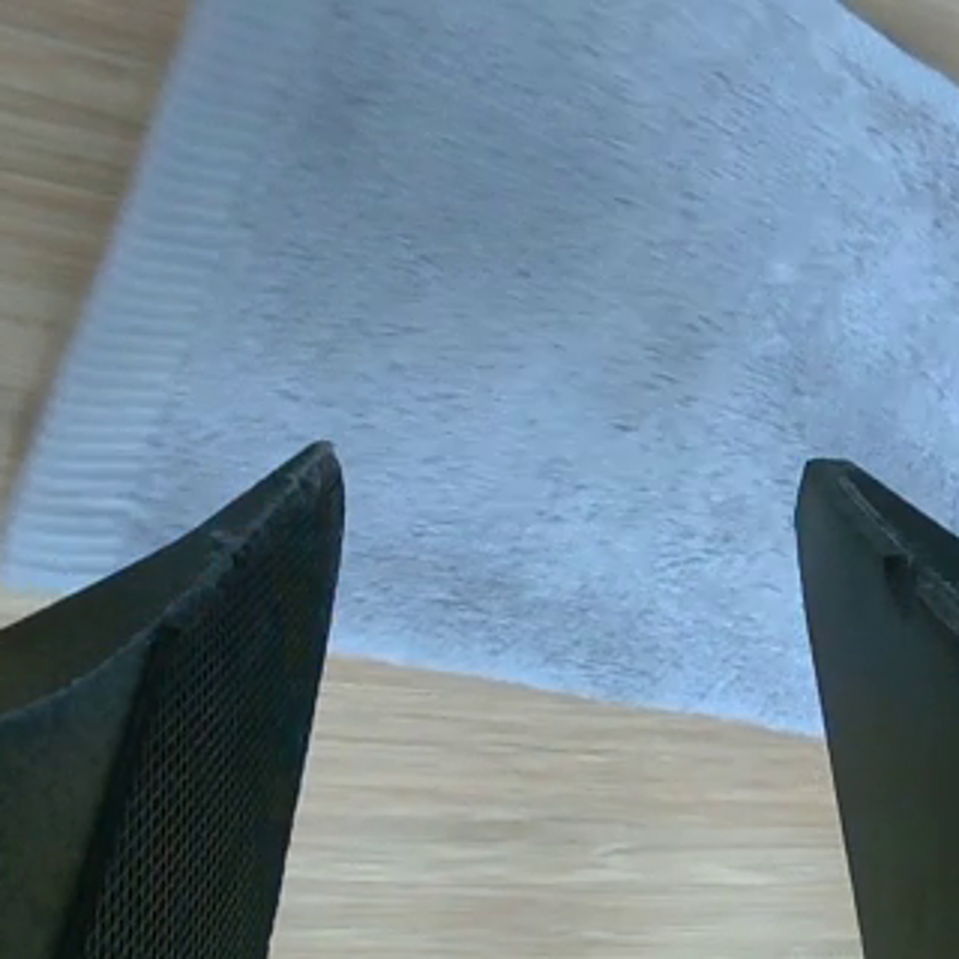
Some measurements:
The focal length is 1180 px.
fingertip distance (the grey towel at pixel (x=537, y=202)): 2.3 inches
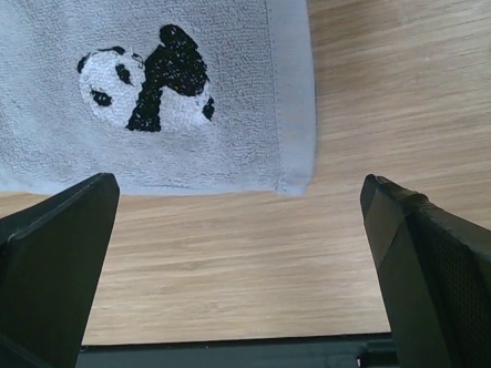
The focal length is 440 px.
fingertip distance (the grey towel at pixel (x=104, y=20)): 3.7 inches
